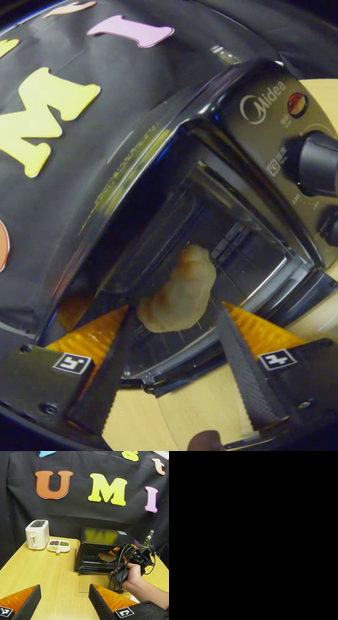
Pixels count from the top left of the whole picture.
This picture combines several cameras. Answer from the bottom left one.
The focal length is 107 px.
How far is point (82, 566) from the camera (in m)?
0.493
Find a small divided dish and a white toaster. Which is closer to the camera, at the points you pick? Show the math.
Small divided dish: pixel (58, 545), depth ≈ 66.9 cm
White toaster: pixel (37, 534), depth ≈ 57.0 cm
Comparison: 57.0 < 66.9
Closer to the camera: white toaster
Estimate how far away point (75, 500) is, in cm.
75.5
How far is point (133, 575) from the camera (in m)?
0.257
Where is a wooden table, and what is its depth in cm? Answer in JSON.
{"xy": [42, 579], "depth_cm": 43.2}
